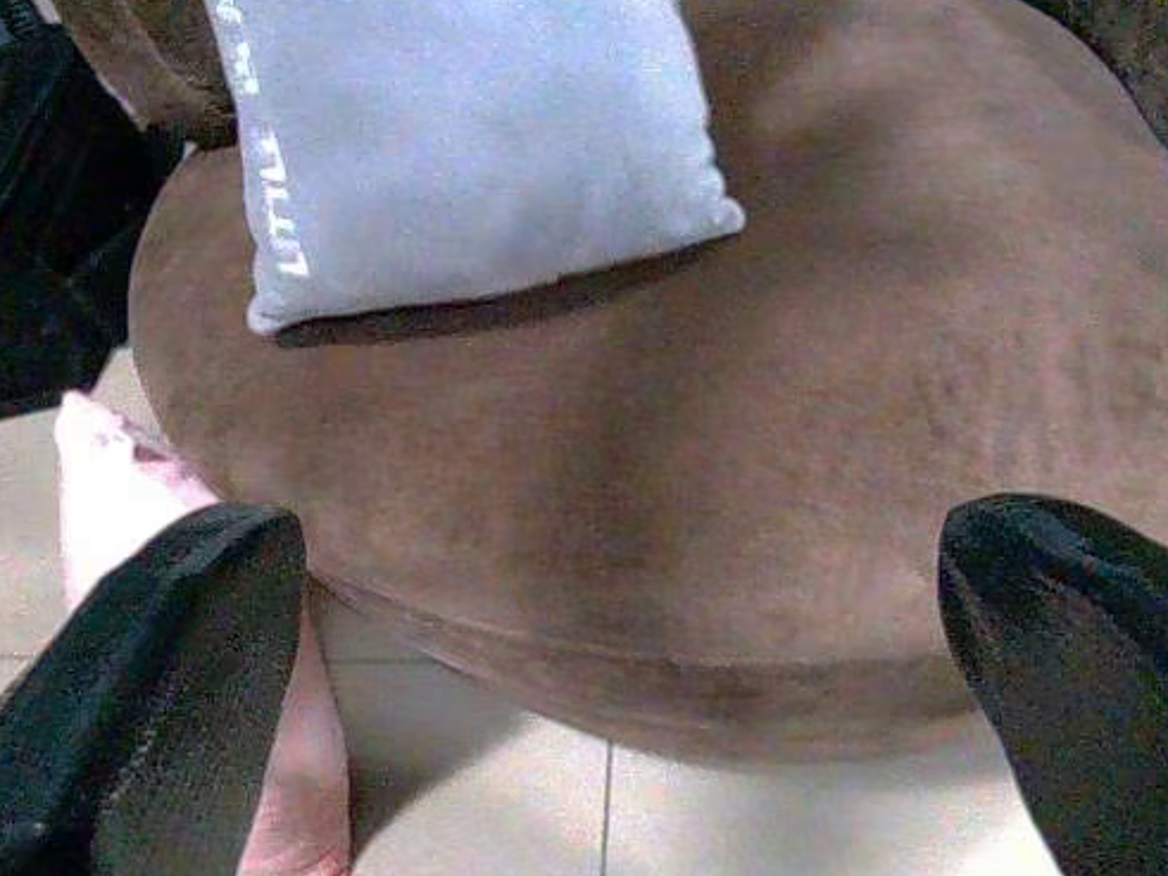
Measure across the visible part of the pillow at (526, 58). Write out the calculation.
True size ≈ 23.1 cm
Edges: (239, 110), (684, 31)
Size in the image = √((684 − 239)² + (110 − 31)²) = 452 px
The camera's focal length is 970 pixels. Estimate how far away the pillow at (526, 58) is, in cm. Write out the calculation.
Depth = focal length × true size / size in the image = 970 × 23.1 / 452 = 49.6 cm
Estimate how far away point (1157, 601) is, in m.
0.073
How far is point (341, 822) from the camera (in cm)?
79.8
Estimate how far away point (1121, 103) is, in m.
0.556
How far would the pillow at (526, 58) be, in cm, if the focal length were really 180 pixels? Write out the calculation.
Depth = focal length × true size / size in the image = 180 × 23.1 / 452 = 9.2 cm
